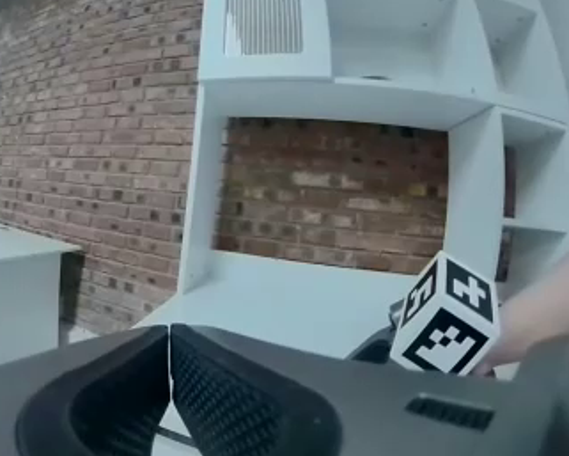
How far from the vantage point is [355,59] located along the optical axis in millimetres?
807

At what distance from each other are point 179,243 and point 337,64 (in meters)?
0.797

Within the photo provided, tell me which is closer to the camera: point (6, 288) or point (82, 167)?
point (6, 288)

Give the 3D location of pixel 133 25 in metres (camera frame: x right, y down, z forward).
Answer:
(-0.571, -0.887, 0.835)

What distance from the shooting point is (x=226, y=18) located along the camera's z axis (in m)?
0.543

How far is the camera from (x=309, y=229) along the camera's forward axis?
900mm

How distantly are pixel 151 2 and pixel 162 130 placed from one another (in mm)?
630

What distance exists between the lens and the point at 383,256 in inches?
35.86

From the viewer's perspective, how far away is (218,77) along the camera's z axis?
1.800ft

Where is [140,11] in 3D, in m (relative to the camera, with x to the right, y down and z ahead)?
(-0.536, -0.956, 0.830)

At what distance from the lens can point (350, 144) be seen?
34.91 inches

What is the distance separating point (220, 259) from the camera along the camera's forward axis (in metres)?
0.829

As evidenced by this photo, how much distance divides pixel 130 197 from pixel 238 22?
710 mm

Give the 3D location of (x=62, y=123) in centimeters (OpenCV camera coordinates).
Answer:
(-95.1, -47.6, 85.1)

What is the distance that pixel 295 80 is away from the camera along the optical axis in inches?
22.51

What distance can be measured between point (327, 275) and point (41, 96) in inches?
58.46

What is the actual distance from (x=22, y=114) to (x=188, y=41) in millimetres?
977

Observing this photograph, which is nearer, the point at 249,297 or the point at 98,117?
the point at 249,297

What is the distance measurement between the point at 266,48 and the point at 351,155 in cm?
44.5

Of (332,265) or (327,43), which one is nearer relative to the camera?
(327,43)

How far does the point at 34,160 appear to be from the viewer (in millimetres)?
856
